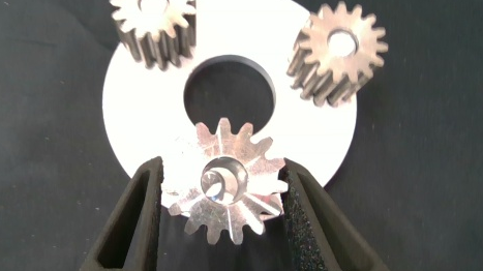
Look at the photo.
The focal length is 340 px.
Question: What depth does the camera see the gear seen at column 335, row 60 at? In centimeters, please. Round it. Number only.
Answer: 16

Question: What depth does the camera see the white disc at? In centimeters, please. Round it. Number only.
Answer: 20

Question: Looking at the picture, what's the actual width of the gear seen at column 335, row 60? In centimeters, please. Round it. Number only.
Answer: 4

